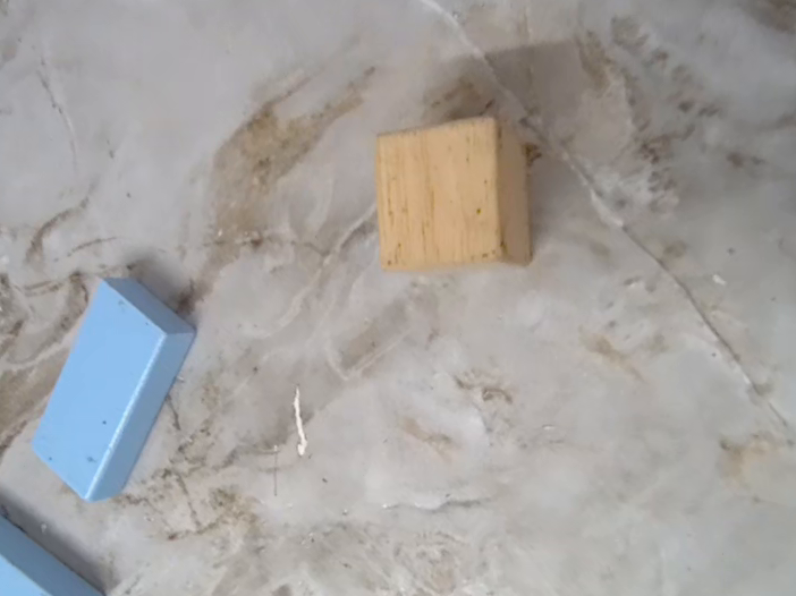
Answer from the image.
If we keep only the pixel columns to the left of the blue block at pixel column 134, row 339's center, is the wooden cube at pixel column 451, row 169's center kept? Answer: no
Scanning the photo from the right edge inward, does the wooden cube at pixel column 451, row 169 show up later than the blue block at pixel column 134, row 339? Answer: no
